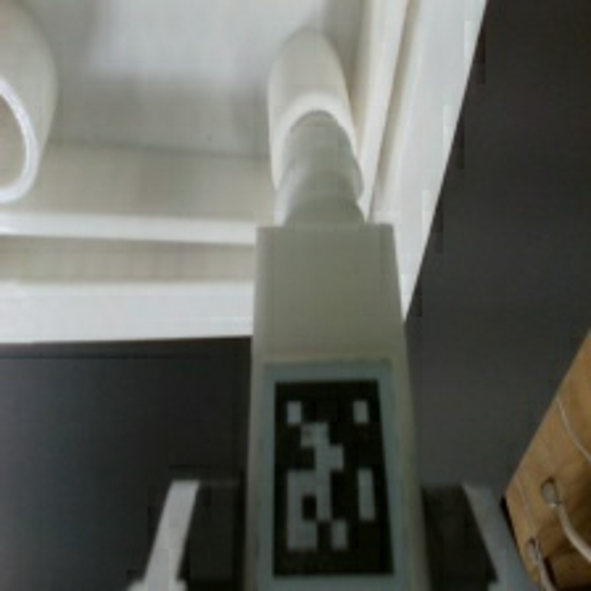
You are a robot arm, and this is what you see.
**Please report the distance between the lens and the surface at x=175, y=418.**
around 26.7 cm

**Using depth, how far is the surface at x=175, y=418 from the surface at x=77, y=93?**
around 13.5 cm

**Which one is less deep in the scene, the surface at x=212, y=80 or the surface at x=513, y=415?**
the surface at x=212, y=80

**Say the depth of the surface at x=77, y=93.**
around 16.8 cm

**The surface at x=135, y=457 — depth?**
around 27.9 cm

